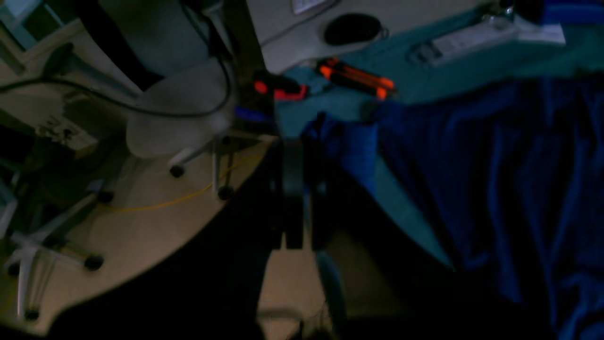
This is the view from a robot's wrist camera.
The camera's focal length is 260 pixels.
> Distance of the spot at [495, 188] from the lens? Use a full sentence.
Relative to the camera, the spot at [495, 188] sits at a depth of 11.2 inches.
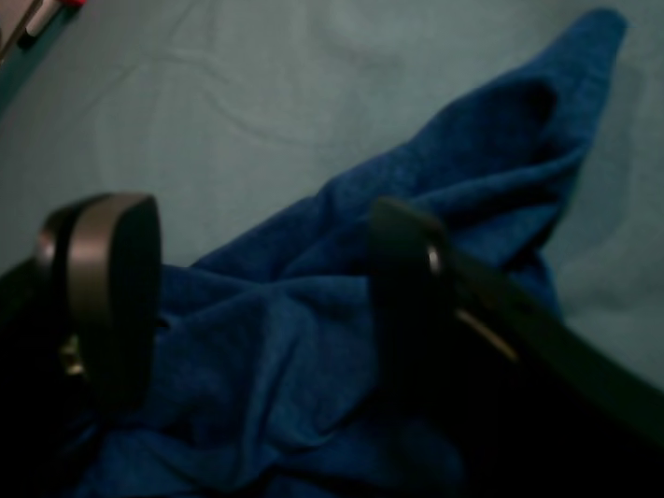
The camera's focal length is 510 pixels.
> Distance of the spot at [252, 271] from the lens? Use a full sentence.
Relative to the camera, the spot at [252, 271] sits at a depth of 8.5 inches.
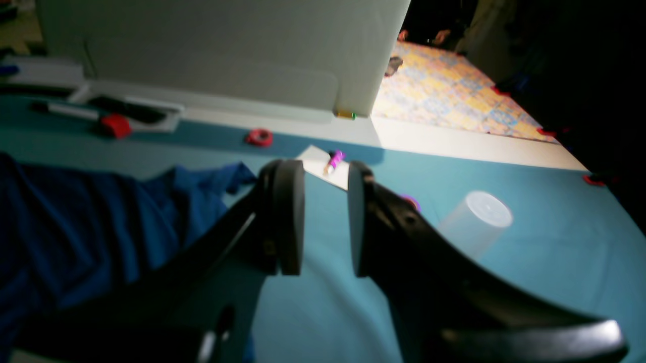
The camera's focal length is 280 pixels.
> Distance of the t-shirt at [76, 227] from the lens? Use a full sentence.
Relative to the camera, the t-shirt at [76, 227] sits at a depth of 14.4 inches.
